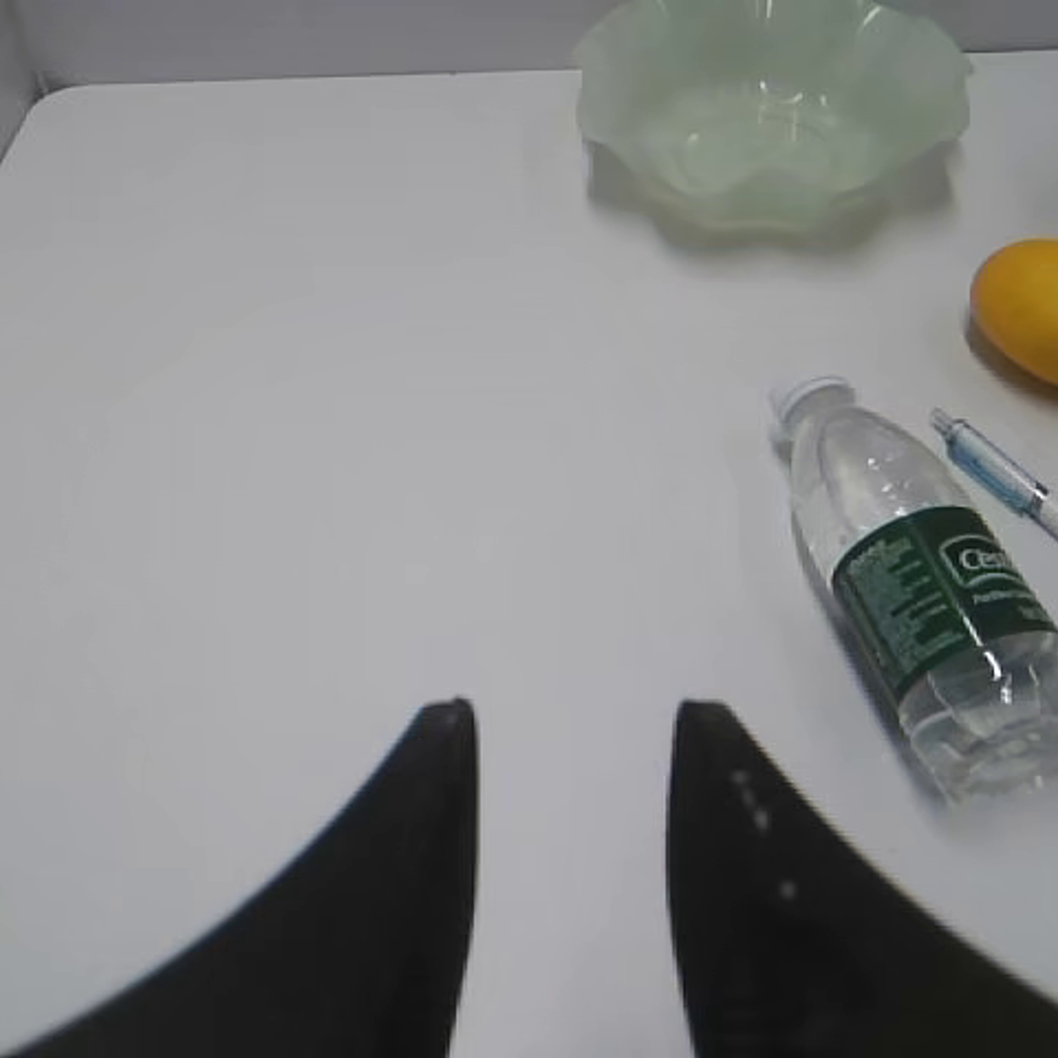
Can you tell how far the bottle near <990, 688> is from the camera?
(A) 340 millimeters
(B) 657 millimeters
(A)
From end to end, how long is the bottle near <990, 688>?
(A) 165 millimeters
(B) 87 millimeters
(A)
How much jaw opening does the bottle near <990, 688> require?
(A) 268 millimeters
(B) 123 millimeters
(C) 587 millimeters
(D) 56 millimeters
(D)
